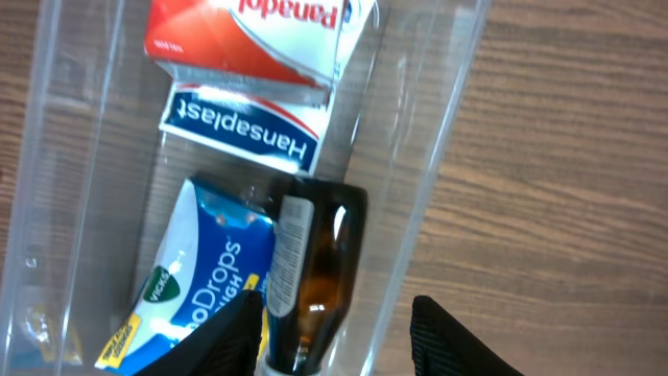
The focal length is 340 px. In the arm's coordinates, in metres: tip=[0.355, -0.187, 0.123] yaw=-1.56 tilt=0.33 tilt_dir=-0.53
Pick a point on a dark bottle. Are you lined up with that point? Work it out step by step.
Dark bottle: pixel (324, 208)
Spot straight below the gripper: (312, 245)
Error right in the image ≈ 0.005 m
Error up in the image ≈ 0.015 m
Image right, in the arm's axes = (cos(yaw), sin(yaw)) = (cos(-1.56), sin(-1.56)) = (0.011, -1.000)
Image up, in the arm's axes = (-sin(yaw), cos(yaw)) = (1.000, 0.011)
Move = error right × image right + error up × image up = 0.005 × (0.011, -1.000) + 0.015 × (1.000, 0.011) = (0.015, -0.005) m
New position = tip + move = (0.355, -0.187) + (0.015, -0.005) = (0.370, -0.192) m
Distance to move = √(0.015² + (-0.005)²) = 0.016 m
Lined up (within 0.02 m)? 0.016 < 0.02, so yes
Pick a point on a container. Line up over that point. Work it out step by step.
Container: pixel (105, 168)
Spot straight below the gripper: (312, 245)
Error right in the image ≈ -0.115 m
Error up in the image ≈ 0.026 m
Image right, in the arm's axes = (cos(yaw), sin(yaw)) = (cos(-1.56), sin(-1.56)) = (0.011, -1.000)
Image up, in the arm's axes = (-sin(yaw), cos(yaw)) = (1.000, 0.011)
Move = error right × image right + error up × image up = -0.115 × (0.011, -1.000) + 0.026 × (1.000, 0.011) = (0.025, 0.115) m
New position = tip + move = (0.355, -0.187) + (0.025, 0.115) = (0.380, -0.072) m
Distance to move = √(0.025² + 0.115²) = 0.118 m
Already lined up (within 0.02 m)? 0.118 ≥ 0.02, so no
